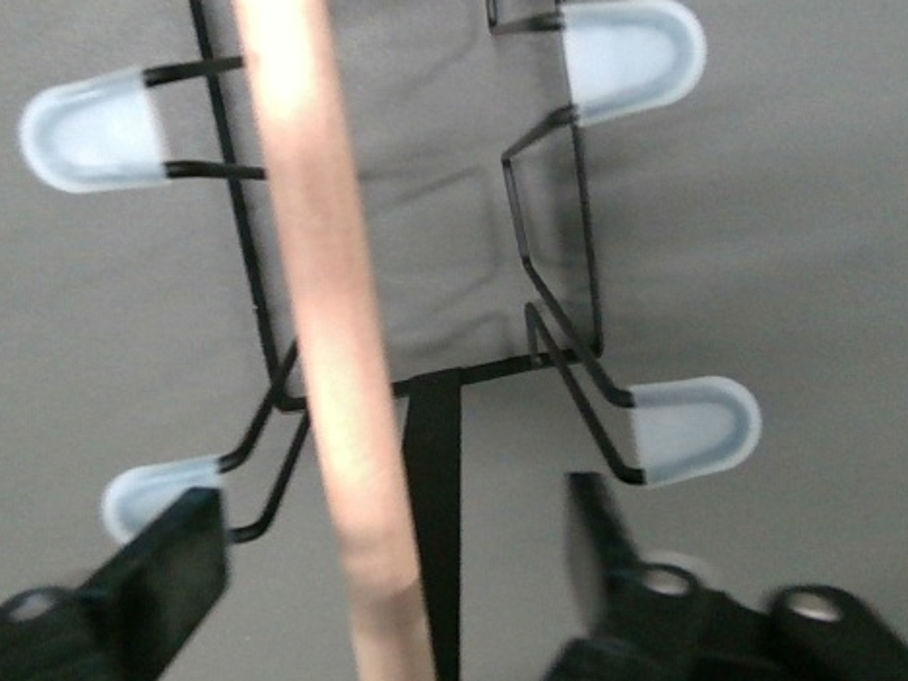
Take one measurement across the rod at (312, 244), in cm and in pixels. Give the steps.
True span ≈ 1.3 cm
Endpoints: (280, 251), (366, 235)
Apparent span = √((366 - 280)² + (251 - 235)²) = 87 px
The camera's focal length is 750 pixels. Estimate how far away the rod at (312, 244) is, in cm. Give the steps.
Depth = focal length · true span / apparent span = 750 · 1.3 / 87 = 11.2 cm
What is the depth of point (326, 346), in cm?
11.0
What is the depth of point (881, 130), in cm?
28.3
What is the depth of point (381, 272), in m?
0.296
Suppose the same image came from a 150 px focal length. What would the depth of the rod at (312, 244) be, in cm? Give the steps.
Depth = focal length · true span / apparent span = 150 · 1.3 / 87 = 2.2 cm
